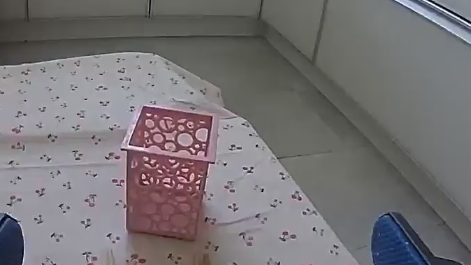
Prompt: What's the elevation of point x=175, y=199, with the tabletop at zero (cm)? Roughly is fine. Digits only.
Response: 5

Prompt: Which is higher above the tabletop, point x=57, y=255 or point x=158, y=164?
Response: point x=158, y=164

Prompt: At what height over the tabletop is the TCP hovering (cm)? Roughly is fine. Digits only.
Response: 22

